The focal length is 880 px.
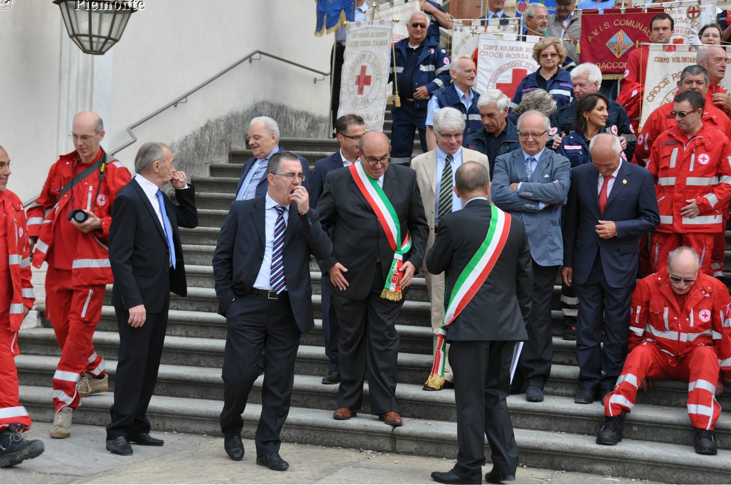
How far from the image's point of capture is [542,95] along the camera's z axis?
721 centimetres

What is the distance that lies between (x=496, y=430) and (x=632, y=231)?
1945mm

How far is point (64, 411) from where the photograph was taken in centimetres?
630

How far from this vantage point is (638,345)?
6125 millimetres

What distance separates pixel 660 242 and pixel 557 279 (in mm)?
1194

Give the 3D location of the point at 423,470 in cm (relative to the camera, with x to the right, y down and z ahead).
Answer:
(37, 145, 558)

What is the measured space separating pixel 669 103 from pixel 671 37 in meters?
2.08

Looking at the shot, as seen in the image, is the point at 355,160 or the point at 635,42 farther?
the point at 635,42

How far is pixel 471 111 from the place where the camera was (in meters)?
8.00

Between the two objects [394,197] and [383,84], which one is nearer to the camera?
[394,197]

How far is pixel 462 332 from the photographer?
5198mm

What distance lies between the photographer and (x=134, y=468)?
5535 millimetres

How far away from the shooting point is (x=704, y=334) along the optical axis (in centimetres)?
588

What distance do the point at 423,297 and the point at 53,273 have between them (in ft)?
10.1

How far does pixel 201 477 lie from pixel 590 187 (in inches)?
135

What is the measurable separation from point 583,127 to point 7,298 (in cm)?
448

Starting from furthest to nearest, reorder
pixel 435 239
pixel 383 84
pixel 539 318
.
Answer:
1. pixel 383 84
2. pixel 539 318
3. pixel 435 239

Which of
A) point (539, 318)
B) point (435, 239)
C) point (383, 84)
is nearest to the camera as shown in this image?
point (435, 239)

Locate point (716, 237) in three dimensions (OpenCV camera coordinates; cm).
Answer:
(271, -4, 674)

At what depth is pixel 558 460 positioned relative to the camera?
5.72 m

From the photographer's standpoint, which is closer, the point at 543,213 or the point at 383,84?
the point at 543,213

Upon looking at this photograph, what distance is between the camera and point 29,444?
5435 millimetres

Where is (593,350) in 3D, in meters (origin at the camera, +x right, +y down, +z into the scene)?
(1.61, 0.76, 6.20)
